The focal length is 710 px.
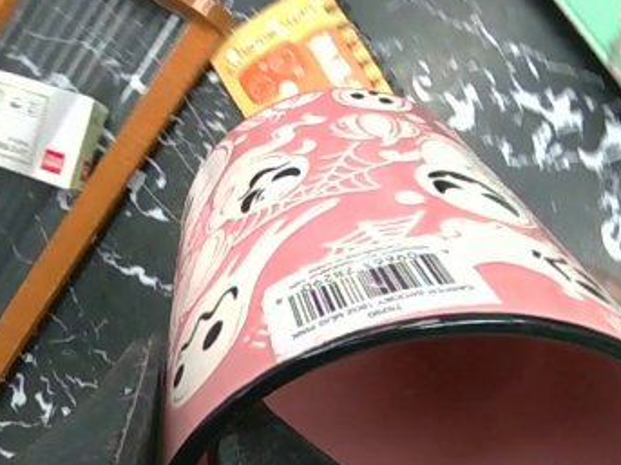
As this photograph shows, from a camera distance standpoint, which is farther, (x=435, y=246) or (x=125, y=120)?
(x=125, y=120)

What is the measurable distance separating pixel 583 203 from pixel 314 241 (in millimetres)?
347

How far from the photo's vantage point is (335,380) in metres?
0.170

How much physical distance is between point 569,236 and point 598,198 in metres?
0.026

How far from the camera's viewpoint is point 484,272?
0.101m

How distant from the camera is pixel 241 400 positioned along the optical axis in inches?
3.65

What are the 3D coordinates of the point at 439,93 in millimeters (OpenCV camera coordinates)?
(72, -80, 432)

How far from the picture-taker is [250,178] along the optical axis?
0.490 feet

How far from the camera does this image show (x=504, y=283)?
99 mm

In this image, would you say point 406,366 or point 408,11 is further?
point 408,11

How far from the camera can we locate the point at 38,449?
3.30 inches

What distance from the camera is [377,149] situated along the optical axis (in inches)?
5.61

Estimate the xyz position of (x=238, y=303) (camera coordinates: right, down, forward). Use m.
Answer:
(-0.011, 0.011, 0.110)

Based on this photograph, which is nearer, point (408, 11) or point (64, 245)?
point (64, 245)

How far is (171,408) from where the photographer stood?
10.7 cm

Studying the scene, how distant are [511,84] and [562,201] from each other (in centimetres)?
7.3
